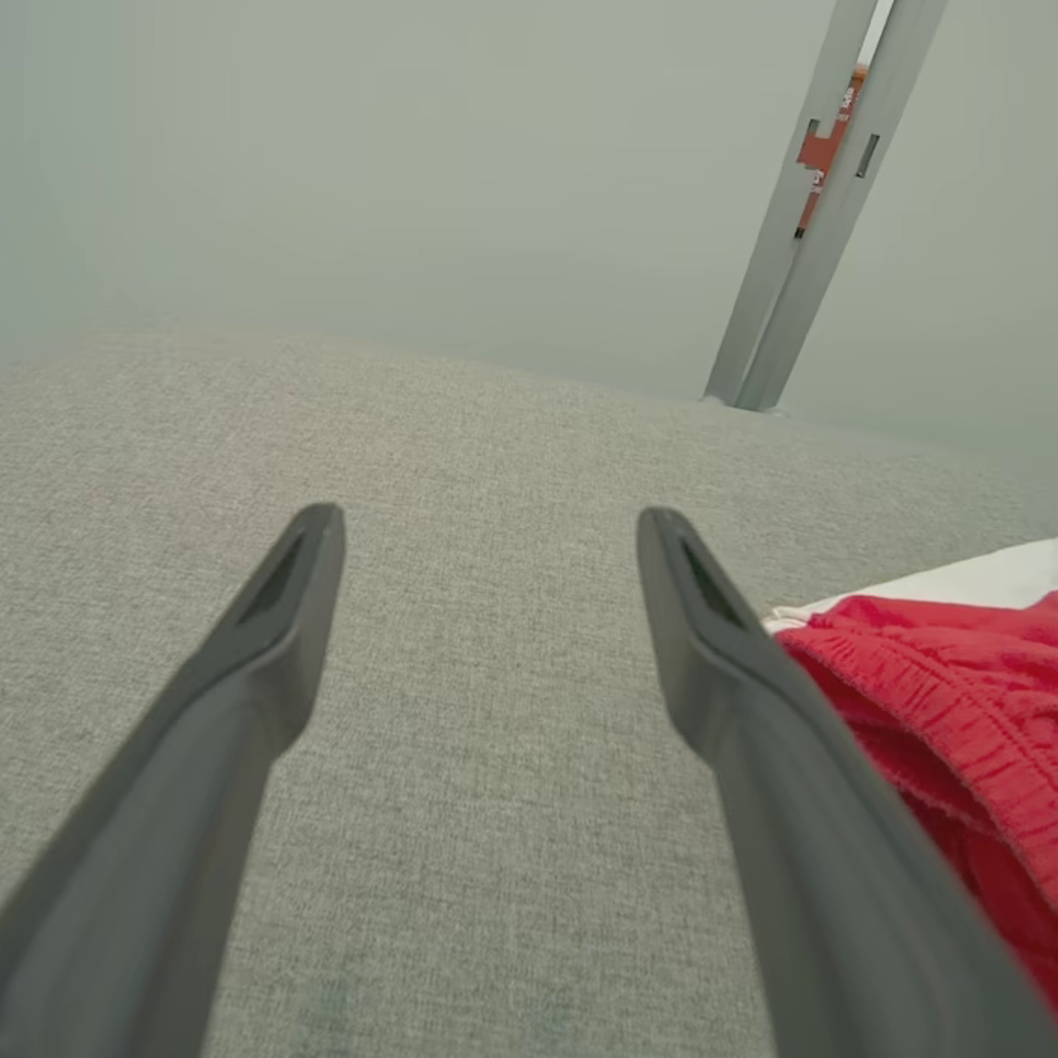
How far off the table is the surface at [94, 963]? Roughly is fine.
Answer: About 13 centimeters.
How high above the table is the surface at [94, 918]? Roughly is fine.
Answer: About 13 centimeters.
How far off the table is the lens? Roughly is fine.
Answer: About 19 centimeters.
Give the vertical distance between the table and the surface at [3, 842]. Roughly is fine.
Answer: About 0 centimeters.
